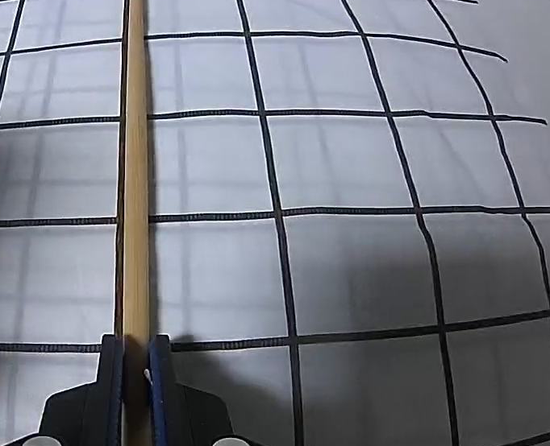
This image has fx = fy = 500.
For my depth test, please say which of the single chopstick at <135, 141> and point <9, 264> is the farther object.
The single chopstick at <135, 141>

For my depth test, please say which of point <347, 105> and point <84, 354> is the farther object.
Point <347, 105>

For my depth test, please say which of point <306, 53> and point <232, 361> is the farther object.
Point <306, 53>

